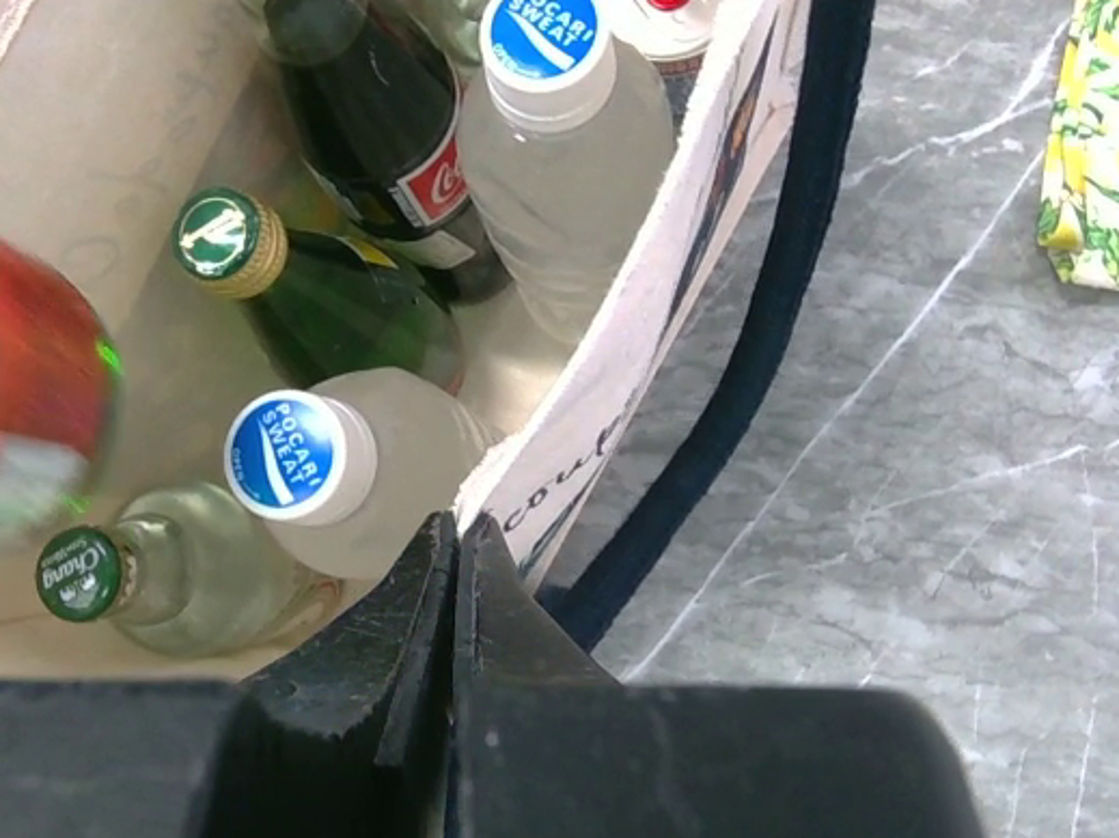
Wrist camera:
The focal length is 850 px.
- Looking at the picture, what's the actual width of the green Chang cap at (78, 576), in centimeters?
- 2.5 centimeters
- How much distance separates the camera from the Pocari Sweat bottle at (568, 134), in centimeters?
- 20.8 centimeters
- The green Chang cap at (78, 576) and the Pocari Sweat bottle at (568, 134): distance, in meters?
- 0.179 meters
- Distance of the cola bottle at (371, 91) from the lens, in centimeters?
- 22.9 centimeters
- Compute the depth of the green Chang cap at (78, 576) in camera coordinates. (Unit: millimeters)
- 238 millimeters
